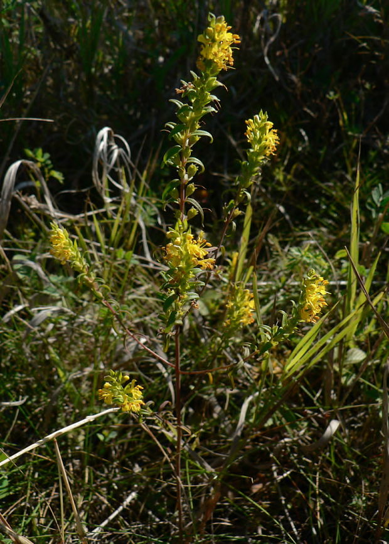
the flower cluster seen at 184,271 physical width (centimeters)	2
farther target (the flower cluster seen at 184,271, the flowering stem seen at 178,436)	flowering stem
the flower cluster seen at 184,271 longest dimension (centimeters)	5
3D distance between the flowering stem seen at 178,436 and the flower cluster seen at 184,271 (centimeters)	10
